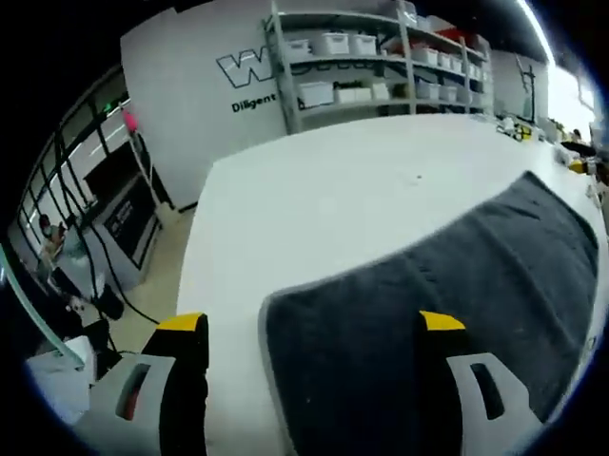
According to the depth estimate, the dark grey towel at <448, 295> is 17.1 cm from the camera.
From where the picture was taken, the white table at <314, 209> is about 34.7 cm away.
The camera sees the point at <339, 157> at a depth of 51.5 cm.
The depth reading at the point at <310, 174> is 45.9 cm.
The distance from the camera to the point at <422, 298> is 17.9 cm.
